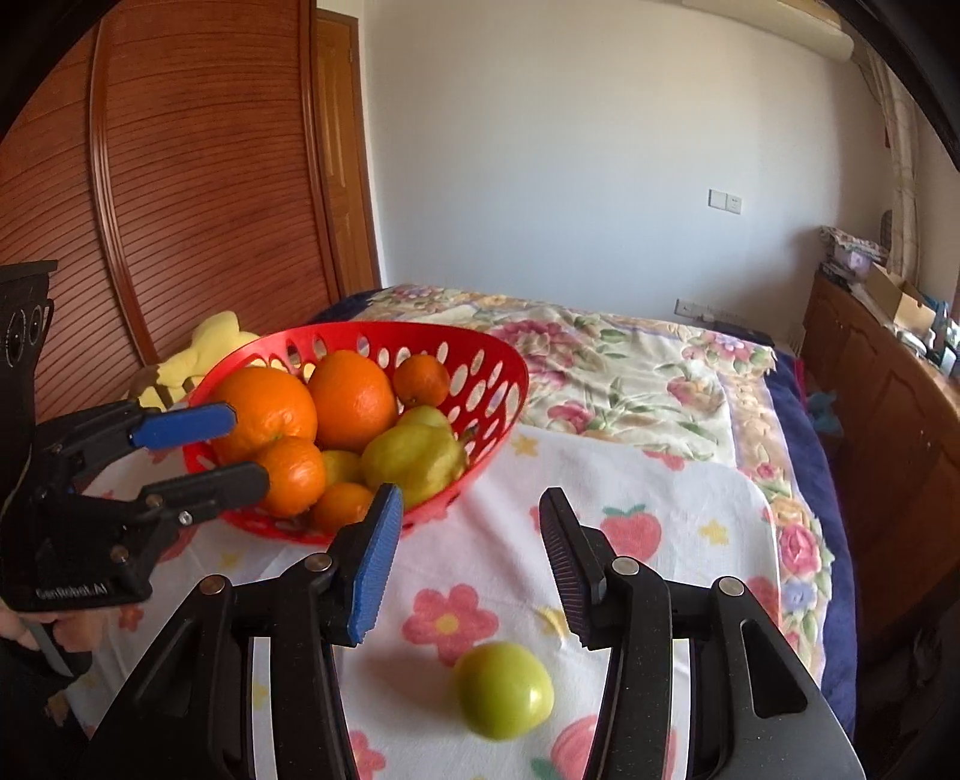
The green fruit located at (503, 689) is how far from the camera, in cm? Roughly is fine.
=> Depth: 12 centimeters.
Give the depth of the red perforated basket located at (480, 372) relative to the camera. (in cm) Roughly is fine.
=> The depth is 29 centimeters.
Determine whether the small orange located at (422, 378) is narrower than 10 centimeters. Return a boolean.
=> True
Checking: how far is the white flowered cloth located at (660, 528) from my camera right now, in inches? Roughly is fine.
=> The white flowered cloth located at (660, 528) sits about 9 inches away.
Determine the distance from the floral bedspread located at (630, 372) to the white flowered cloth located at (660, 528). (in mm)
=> That's roughly 722 millimeters.
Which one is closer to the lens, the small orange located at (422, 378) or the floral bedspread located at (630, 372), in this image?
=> The small orange, I think.
